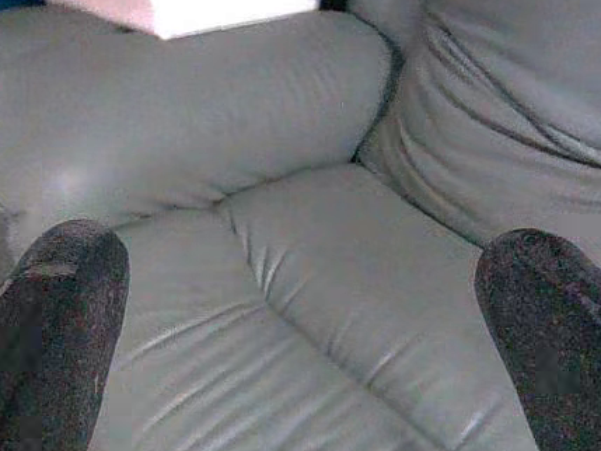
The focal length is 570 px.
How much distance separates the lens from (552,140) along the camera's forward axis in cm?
66.2

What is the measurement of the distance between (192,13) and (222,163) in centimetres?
20.3

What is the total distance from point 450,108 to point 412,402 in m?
0.381

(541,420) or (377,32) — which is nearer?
(541,420)

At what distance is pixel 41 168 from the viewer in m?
0.555

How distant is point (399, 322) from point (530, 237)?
50.3 cm

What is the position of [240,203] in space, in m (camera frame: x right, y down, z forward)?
(-0.075, -0.027, 0.703)

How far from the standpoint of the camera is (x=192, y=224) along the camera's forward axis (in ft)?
2.087

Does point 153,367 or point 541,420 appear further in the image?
point 153,367

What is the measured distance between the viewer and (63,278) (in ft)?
0.248

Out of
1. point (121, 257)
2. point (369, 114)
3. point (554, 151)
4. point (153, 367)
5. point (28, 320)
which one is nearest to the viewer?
point (28, 320)

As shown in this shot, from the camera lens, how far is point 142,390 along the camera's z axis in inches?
19.12

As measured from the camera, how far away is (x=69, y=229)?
9.3 centimetres

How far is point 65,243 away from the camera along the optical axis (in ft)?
0.284

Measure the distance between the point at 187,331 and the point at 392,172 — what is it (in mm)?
399

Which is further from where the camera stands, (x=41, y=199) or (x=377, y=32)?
(x=377, y=32)

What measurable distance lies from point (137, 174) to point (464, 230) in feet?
1.326

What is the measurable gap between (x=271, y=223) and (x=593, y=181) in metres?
0.364

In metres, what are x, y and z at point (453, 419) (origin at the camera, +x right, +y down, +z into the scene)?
(0.135, 0.172, 0.516)

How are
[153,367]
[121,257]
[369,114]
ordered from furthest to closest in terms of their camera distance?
[369,114]
[153,367]
[121,257]

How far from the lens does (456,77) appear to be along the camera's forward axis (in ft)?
2.379

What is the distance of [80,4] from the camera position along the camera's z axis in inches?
31.51

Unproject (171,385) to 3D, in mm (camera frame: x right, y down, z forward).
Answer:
(-110, 137, 485)
